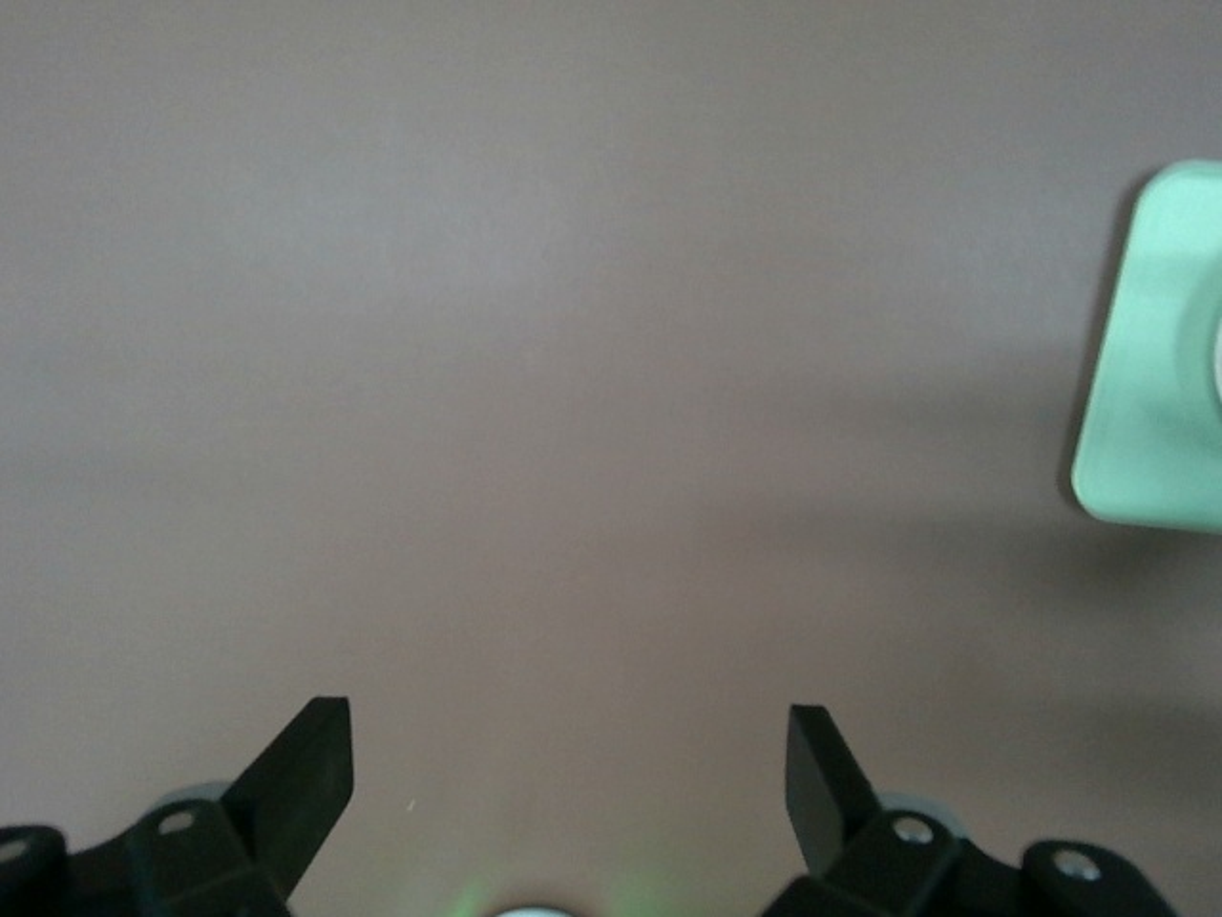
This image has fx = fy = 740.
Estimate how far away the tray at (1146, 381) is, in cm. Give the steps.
True size ≈ 25.9 cm
Opposite edges: (1141, 188), (1141, 524)
Size in pixels = 524 - 188 = 336 px
Depth = focal length · true size / size in pixels = 740 · 25.9 / 336 = 57.0 cm
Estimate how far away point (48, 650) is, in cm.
66.3
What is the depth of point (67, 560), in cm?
64.5
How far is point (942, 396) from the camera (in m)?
0.582
